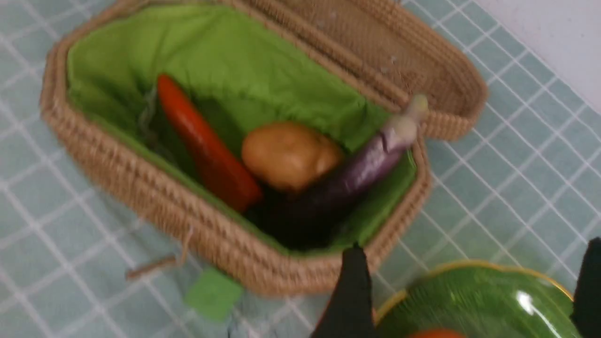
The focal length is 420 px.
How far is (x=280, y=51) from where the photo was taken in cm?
33.9

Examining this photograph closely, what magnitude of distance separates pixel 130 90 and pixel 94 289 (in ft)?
0.539

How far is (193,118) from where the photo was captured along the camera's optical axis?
1.171 ft

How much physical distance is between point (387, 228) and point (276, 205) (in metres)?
0.104

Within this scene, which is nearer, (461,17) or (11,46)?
(11,46)

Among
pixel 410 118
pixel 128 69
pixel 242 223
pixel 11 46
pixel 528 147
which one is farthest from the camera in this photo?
pixel 528 147

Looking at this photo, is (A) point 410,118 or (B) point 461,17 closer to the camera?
(A) point 410,118

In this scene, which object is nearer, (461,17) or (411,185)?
(411,185)

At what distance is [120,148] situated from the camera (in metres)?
0.267

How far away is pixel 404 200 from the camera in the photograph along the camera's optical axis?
0.286 meters

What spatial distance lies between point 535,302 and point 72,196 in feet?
1.369

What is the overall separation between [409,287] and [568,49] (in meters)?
0.343

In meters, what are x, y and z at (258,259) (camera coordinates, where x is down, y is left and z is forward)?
(0.051, 0.031, 0.264)

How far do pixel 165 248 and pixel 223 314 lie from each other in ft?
0.275

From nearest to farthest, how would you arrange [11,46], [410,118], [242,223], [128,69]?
[242,223]
[410,118]
[128,69]
[11,46]

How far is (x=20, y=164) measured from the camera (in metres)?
0.371

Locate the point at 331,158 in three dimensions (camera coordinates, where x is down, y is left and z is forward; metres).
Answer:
(-0.015, -0.019, 0.355)

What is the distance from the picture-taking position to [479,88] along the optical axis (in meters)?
0.416

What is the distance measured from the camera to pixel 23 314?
0.329 m

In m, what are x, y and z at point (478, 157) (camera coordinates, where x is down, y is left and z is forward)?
(-0.021, -0.181, 0.458)

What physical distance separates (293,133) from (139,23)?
0.142 m

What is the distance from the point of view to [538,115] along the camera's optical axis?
49.2cm

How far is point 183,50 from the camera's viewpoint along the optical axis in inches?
14.02
